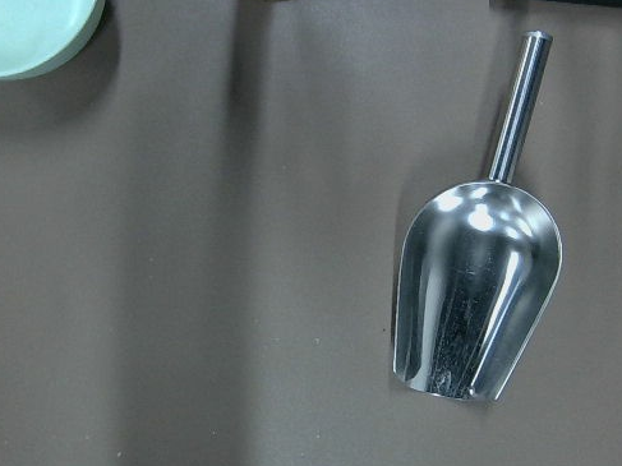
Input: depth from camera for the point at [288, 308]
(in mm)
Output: Roughly 405 mm
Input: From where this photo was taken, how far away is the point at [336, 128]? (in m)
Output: Roughly 0.407 m
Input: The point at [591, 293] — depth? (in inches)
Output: Roughly 15.9 in
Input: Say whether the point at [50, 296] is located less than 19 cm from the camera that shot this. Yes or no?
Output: No
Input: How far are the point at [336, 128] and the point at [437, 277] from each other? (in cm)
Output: Roughly 12.3 cm
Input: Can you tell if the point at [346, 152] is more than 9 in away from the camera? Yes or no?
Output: Yes
